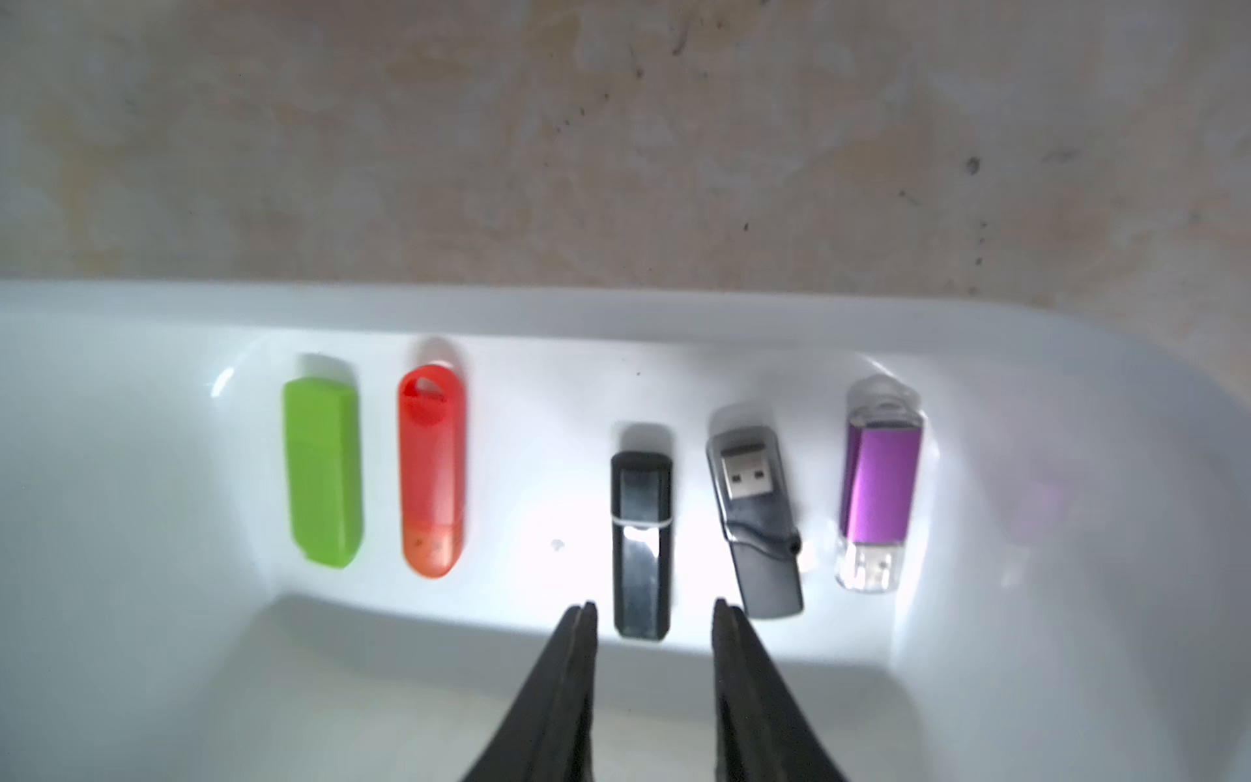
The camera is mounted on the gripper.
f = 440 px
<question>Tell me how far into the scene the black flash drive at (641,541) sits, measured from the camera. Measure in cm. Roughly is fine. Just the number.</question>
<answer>13</answer>
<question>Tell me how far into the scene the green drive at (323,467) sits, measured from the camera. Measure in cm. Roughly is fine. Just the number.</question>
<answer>13</answer>
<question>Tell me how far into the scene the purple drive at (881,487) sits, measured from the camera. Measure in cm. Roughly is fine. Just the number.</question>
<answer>12</answer>
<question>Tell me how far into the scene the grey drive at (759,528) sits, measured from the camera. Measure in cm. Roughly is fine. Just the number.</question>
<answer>12</answer>
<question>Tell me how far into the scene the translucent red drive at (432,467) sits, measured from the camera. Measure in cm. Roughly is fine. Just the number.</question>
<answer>13</answer>
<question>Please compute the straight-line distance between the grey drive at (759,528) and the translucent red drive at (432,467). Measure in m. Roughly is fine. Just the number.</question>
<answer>0.10</answer>
